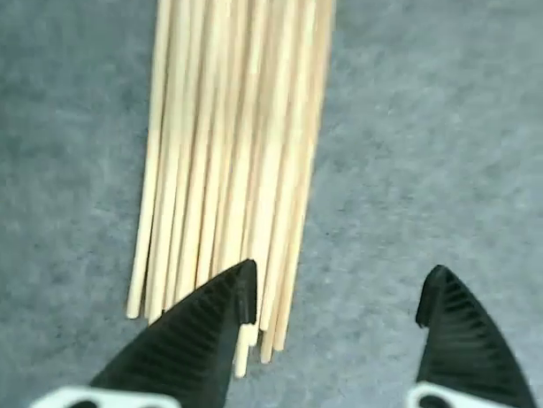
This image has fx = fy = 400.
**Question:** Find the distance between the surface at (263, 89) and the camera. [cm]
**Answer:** 18.0 centimetres

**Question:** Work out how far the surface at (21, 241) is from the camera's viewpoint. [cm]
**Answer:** 18.3 centimetres

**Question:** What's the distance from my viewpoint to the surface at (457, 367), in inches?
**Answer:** 3.3 inches

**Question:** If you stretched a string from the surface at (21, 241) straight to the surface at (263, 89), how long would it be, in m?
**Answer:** 0.127 metres

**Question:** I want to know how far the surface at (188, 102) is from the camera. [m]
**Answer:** 0.177 metres

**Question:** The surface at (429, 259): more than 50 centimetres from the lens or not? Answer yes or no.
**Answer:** No

